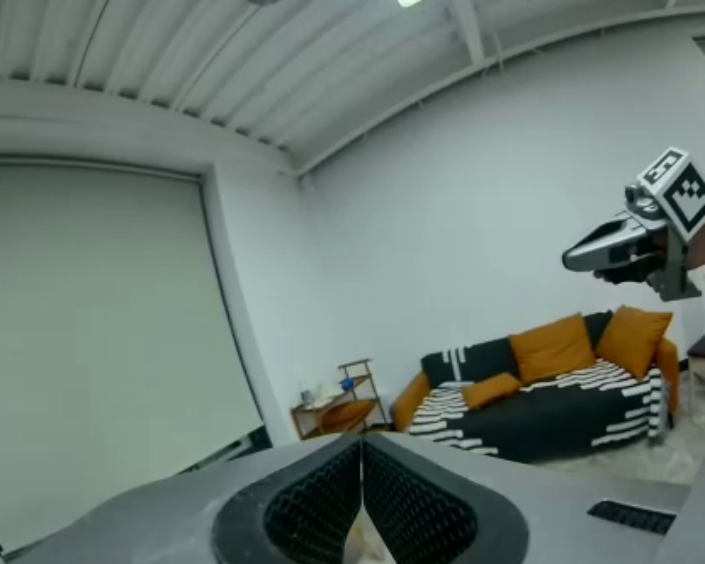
depth of point (228, 89)
[feet] Number only. Answer: 4.9
What's the z-distance of point (284, 136) from the camera? [feet] Number only. Answer: 7.2
How far is point (420, 323) from where the picture was taken? [feet] Number only. Answer: 6.9
Need depth of point (491, 175) from the camera. [feet] Number only. Answer: 5.8
